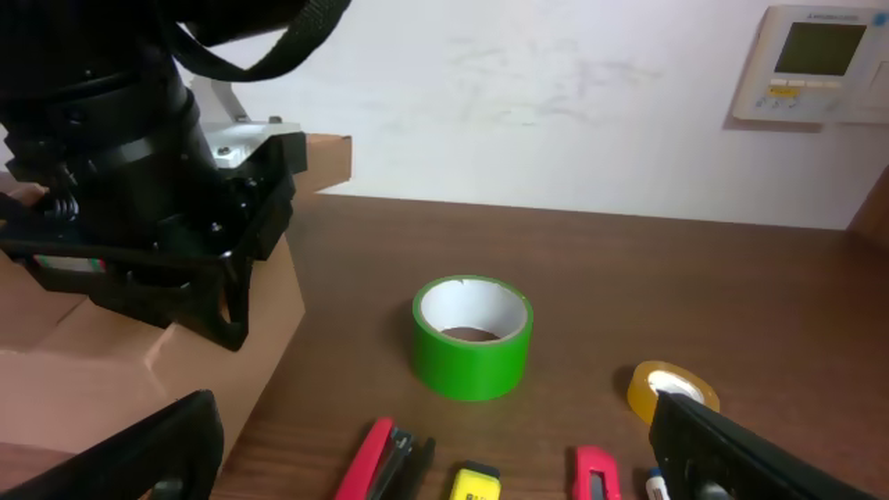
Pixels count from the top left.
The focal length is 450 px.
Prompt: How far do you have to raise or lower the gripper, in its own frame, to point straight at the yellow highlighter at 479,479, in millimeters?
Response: The gripper should go 151 mm down.

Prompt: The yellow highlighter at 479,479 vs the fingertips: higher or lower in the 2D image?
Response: In the 2D image, the yellow highlighter at 479,479 appears lower than the fingertips.

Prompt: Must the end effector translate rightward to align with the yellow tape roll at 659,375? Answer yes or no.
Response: yes

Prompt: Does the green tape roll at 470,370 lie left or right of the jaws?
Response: My answer: right.

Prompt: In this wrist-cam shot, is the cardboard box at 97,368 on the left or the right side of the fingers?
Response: Left, that's it.

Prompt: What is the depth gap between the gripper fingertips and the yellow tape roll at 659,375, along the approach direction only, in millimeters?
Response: Looks like 187 mm.

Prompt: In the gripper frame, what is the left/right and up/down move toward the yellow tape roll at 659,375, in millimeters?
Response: Move the gripper 158 mm right and 148 mm down.

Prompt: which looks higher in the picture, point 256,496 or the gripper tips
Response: The gripper tips are higher in the picture.

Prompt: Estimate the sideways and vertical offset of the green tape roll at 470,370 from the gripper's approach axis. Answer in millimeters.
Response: In the gripper frame, pointing the fingers straight at the green tape roll at 470,370 calls for a shift of 19 mm right and 129 mm down.

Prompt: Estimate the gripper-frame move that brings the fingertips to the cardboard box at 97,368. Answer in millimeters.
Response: Measured from the fingertips in gripper coordinates, the cardboard box at 97,368 lies 152 mm left, 60 mm down and 85 mm forward.

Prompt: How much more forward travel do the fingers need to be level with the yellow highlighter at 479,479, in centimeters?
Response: Estimated 10.3 cm.

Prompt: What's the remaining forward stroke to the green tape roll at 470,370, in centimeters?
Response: Around 17.0 cm forward.

